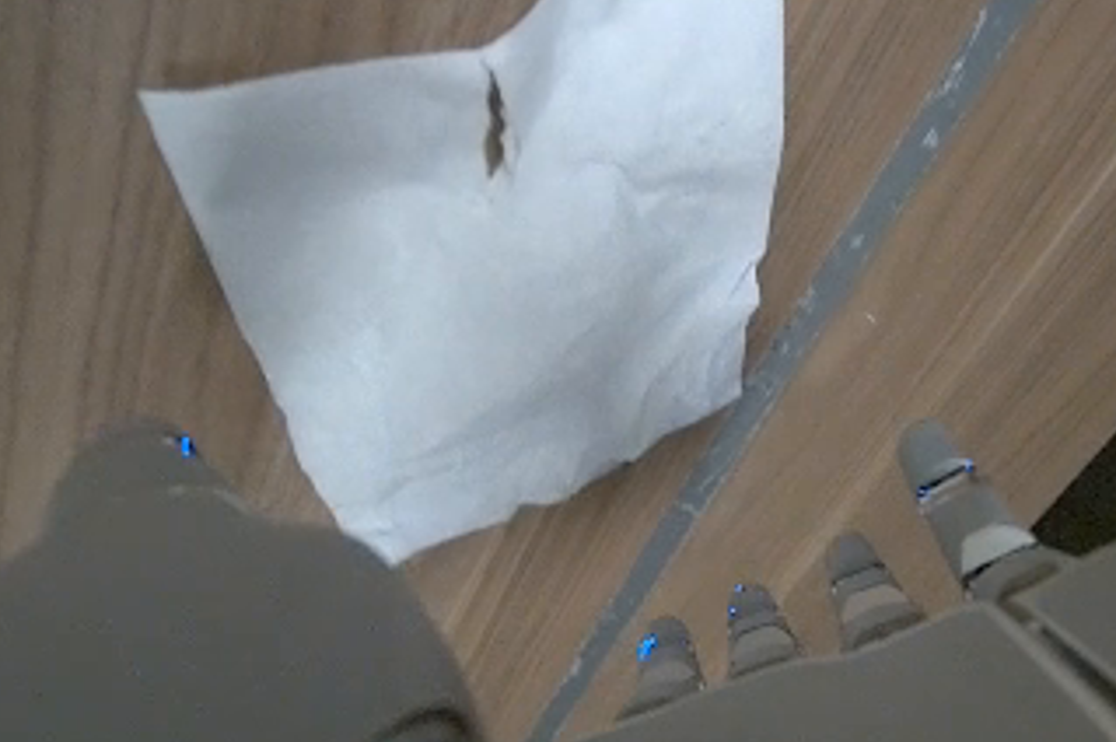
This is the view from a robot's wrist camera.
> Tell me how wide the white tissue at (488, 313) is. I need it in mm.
154 millimetres
